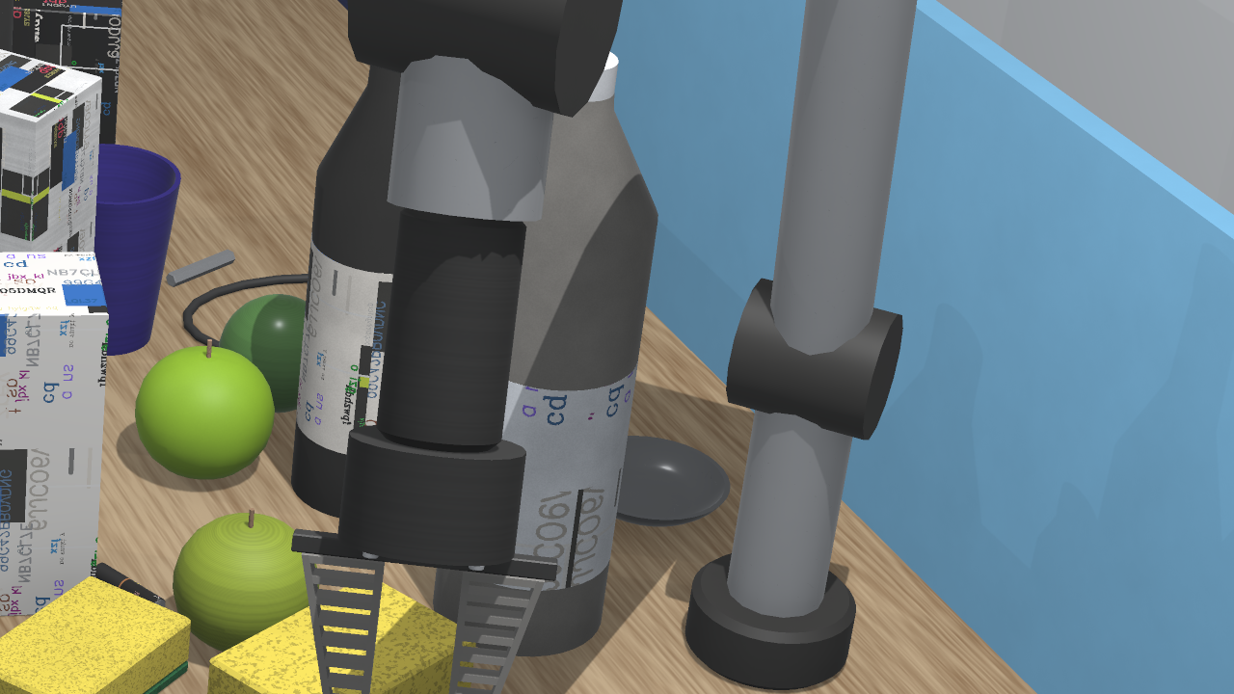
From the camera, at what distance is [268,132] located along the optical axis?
2089 mm

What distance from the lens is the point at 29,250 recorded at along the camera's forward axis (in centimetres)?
164.5

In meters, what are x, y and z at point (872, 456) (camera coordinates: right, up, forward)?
(0.171, -0.073, 2.079)

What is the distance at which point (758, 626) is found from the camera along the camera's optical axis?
5.128 ft

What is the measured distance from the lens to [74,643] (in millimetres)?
1484

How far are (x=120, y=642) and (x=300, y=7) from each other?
888 millimetres

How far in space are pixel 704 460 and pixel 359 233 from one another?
0.865 feet

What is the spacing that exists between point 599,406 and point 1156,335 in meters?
0.420

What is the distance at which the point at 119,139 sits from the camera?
6.732ft

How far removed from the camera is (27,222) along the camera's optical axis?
5.373 feet

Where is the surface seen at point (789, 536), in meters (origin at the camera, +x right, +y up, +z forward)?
(0.086, -0.094, 1.550)

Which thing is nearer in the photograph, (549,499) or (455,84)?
(455,84)

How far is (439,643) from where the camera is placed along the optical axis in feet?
4.947

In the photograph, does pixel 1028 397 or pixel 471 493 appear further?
pixel 1028 397

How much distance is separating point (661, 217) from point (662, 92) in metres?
0.094

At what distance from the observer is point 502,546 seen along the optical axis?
1001 mm

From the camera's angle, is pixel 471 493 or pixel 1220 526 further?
pixel 1220 526

